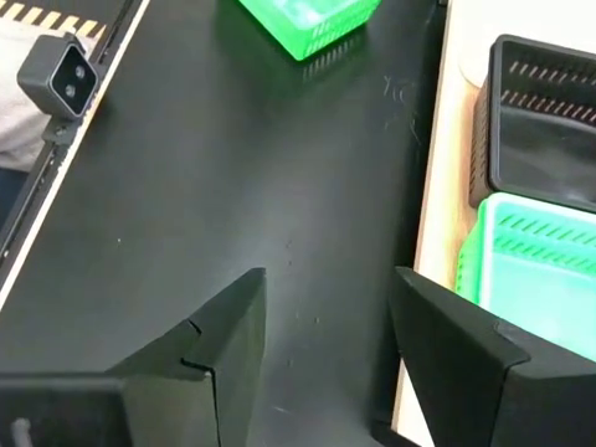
**After going 100 millimeters forward, am I still short of the black slotted basket at 585,137? Return a boolean.**
True

**Does the black slotted basket at 585,137 lie on the left-hand or right-hand side of the gripper?**
Right

**Say whether the top green basket at 307,24 is less than 400 millimeters from the pincer tips. Return a boolean.**
True

